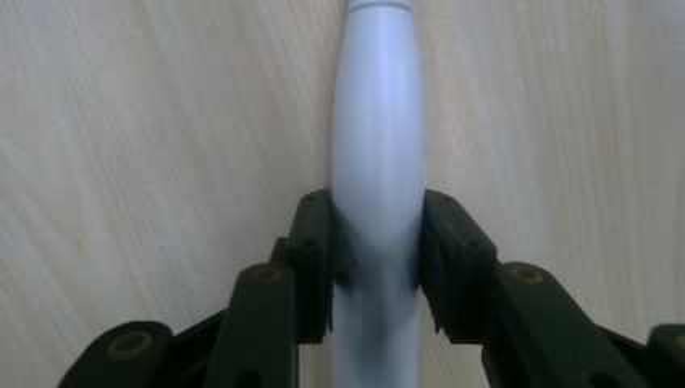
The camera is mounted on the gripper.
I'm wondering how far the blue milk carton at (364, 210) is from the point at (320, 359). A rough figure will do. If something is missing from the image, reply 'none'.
none
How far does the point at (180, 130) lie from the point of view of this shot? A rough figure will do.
107 mm
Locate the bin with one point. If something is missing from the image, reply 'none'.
none
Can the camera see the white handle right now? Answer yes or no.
yes
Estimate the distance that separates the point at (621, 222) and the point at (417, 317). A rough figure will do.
85 mm
